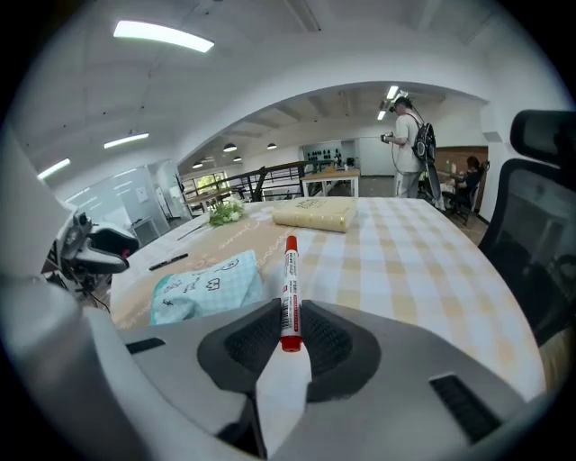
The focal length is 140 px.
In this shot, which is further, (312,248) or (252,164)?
(252,164)

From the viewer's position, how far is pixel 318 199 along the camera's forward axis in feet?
1.44

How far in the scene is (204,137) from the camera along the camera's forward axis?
2843 mm

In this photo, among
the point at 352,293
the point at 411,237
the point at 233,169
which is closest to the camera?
the point at 352,293

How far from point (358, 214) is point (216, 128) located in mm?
3929

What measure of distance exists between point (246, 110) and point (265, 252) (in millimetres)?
3333

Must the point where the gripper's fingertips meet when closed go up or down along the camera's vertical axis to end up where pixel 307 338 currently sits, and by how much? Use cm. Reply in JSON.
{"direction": "down", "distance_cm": 2.9}

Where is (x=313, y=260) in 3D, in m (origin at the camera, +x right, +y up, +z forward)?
(0.041, -0.050, 0.243)

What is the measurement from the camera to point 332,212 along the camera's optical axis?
1.054 feet

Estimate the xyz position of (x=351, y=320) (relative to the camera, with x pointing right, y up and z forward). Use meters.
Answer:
(0.036, -0.052, 0.069)

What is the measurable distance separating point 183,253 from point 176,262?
5.1 cm

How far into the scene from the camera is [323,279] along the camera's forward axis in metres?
0.20

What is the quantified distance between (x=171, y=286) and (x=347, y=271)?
0.898 ft

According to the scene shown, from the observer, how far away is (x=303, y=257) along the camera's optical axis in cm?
25.5

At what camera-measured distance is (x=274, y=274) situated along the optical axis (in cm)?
22.9

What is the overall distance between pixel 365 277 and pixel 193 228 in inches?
27.62

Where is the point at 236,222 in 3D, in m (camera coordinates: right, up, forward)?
(-0.219, 0.041, 0.518)

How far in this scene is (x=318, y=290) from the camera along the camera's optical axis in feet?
0.60

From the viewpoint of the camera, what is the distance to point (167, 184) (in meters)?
3.86

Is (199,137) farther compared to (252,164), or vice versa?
(252,164)

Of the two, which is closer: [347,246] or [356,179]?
[347,246]

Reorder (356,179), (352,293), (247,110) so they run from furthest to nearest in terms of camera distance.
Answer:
1. (247,110)
2. (356,179)
3. (352,293)

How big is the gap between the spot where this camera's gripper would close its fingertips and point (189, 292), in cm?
12.1

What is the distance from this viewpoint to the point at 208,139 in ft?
9.37

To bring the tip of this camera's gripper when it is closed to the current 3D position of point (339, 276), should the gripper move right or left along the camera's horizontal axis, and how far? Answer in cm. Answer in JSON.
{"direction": "right", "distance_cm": 8.1}

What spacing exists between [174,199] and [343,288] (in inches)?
239.48

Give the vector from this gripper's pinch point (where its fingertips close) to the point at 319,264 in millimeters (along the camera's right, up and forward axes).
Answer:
(56, -1, 125)
